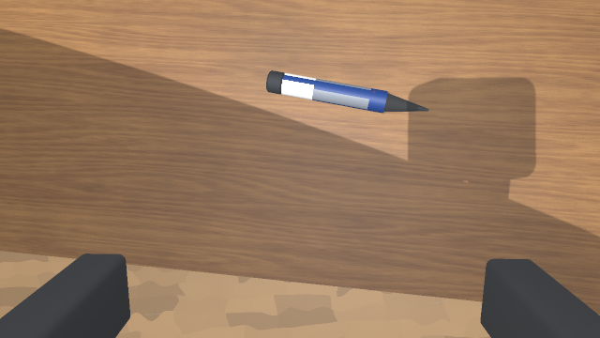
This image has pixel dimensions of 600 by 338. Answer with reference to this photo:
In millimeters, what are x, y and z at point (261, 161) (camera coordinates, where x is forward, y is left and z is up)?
(236, 22, 4)

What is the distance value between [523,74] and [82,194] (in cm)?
25.3

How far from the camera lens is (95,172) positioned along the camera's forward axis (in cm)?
24.5

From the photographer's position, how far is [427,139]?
0.227 metres

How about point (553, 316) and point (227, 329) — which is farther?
point (227, 329)

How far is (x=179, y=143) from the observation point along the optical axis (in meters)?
0.241

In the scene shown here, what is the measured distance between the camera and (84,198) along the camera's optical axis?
244 millimetres

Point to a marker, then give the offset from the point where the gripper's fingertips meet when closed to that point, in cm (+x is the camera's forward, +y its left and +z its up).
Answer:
(337,93), offset (10.4, -1.9, 7.3)

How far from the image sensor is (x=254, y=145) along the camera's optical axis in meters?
0.236

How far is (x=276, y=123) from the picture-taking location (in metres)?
0.236

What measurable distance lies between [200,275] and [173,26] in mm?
143

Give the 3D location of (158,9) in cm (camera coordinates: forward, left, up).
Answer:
(24.6, 8.2, 9.3)

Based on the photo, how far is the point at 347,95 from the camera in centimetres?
22.1

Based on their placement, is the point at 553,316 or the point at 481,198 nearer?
the point at 553,316

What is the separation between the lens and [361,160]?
23.0 centimetres

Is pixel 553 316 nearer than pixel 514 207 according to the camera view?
Yes

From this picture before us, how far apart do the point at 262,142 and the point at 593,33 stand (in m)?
0.184

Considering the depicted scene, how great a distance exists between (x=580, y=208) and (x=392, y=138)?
10.2cm
